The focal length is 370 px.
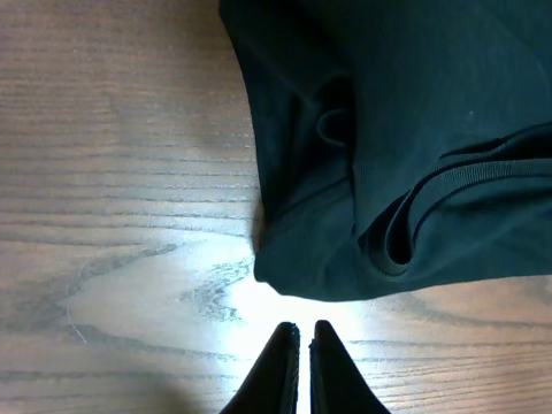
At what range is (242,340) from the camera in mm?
225

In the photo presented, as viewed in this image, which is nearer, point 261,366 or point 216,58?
point 261,366

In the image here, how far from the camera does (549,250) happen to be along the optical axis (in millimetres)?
217

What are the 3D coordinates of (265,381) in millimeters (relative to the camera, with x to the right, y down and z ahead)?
(-2, 30, 65)

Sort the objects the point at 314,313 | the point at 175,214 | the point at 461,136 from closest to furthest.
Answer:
1. the point at 461,136
2. the point at 175,214
3. the point at 314,313

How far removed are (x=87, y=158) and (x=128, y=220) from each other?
3.6cm

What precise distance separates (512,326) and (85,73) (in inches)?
11.58

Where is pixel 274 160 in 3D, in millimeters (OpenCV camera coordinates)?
(-1, -24, 194)

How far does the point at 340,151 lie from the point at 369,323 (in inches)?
4.84

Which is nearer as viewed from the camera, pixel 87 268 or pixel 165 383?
pixel 87 268

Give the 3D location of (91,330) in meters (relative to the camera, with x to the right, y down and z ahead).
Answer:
(-0.103, 0.069, 0.214)

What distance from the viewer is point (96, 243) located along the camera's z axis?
0.659ft

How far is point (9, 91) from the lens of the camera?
17.9 cm

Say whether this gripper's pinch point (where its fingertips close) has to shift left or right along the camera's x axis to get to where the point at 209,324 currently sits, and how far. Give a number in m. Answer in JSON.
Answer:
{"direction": "left", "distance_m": 0.043}

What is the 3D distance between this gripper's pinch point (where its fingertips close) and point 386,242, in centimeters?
9.3

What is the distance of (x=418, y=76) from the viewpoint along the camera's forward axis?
148 mm

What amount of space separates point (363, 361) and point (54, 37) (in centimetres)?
24.5

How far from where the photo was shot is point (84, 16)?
0.173 meters

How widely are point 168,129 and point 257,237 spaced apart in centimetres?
7.3

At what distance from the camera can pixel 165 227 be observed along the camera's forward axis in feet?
0.663

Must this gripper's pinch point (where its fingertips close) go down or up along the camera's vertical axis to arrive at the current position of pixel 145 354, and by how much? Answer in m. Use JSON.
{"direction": "down", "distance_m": 0.052}

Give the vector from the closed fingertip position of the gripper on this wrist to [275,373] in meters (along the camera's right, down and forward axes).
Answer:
(-0.005, -0.004, -0.028)

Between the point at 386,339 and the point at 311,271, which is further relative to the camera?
the point at 386,339

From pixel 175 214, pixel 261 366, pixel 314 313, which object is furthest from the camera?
pixel 314 313

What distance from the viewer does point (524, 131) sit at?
0.176 m

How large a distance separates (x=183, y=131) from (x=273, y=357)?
0.467 ft

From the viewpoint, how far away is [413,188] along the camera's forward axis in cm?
17.4
